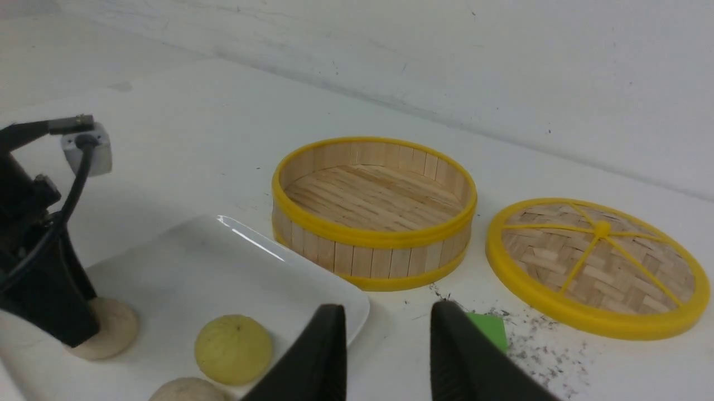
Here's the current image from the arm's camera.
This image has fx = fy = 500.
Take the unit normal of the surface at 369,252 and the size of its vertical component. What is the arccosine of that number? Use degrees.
Approx. 89 deg

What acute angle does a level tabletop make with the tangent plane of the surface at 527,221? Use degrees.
Approx. 14 deg

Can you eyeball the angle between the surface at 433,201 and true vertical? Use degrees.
Approx. 88 deg

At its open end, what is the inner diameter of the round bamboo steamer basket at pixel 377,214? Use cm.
Approx. 21.3 cm

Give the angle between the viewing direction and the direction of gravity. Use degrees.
Approx. 59 deg

